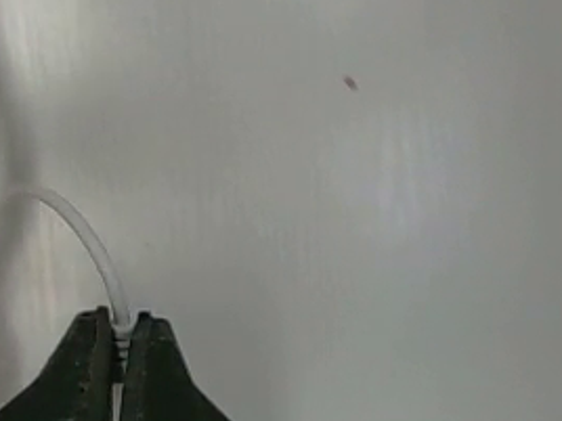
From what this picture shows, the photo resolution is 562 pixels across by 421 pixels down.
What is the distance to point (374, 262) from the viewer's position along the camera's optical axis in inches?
12.16

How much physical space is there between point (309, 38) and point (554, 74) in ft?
0.32

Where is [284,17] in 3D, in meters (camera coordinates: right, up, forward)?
(0.000, 0.072, 0.312)

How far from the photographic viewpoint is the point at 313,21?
0.31 metres

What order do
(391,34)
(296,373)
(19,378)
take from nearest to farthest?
(19,378)
(296,373)
(391,34)

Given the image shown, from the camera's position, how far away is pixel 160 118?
0.978 ft

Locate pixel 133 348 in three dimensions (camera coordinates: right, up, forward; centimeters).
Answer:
(-2.2, -2.1, 12.2)

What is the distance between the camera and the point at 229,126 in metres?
0.30

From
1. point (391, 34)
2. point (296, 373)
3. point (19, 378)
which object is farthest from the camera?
point (391, 34)

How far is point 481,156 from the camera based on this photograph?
32.2 centimetres

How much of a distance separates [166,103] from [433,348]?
0.13 m

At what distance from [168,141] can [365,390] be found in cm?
11.5

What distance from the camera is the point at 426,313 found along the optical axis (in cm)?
31.1

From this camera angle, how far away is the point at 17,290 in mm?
281

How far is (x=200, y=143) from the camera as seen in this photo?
0.30 metres

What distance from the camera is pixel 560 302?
12.68 inches

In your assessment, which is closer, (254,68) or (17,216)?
(17,216)

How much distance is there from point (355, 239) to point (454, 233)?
0.123ft

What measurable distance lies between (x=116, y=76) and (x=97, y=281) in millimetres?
75

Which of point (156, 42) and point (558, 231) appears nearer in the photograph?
point (156, 42)

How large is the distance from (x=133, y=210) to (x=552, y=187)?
6.23 inches

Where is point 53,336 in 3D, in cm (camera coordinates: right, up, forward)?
(-8.0, -4.5, 28.2)

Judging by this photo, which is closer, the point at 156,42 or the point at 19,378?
the point at 19,378
